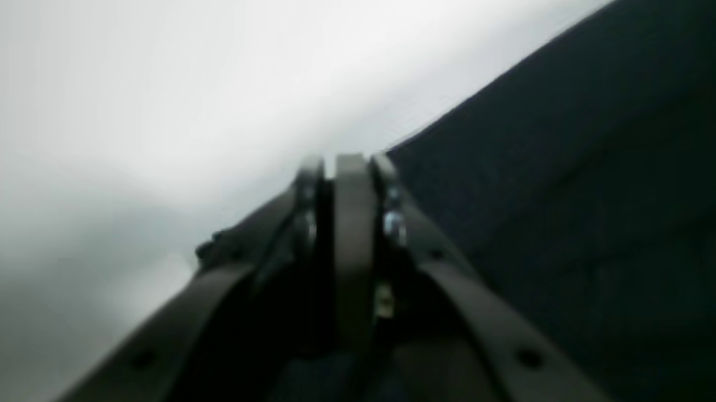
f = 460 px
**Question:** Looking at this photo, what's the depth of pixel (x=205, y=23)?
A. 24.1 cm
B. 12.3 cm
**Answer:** A

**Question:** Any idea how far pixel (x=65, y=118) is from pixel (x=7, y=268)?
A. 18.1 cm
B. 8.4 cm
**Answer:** B

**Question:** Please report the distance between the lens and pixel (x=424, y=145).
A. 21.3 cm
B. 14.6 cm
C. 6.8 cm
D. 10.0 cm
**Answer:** A

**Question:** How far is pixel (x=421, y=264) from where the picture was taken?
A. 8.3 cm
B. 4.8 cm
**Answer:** A

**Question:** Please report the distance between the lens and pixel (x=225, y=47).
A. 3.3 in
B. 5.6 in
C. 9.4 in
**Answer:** C

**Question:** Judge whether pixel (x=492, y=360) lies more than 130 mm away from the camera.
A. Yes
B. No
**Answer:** B

